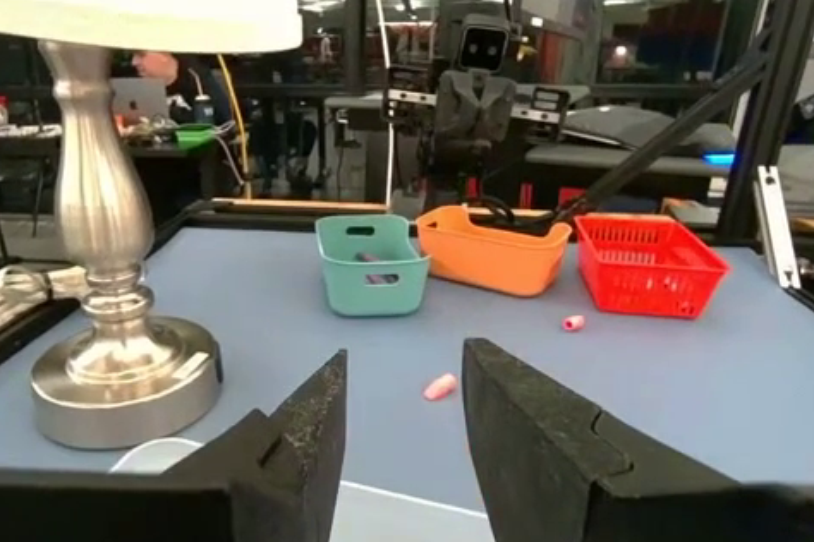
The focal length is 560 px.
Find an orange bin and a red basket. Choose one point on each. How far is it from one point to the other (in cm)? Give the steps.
Orange bin: at (488, 258), depth ≈ 56.9 cm
Red basket: at (653, 270), depth ≈ 50.0 cm
Difference across the image ≈ 13.3 cm
Depth difference = 56.9 - 50.0 = 6.9 cm
Total distance = √(difference across the image² + depth difference²) = √(13.3² + 6.9²) = 15.0 cm
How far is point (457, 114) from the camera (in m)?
0.533
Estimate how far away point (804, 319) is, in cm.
52.4
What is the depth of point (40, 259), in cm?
297.8
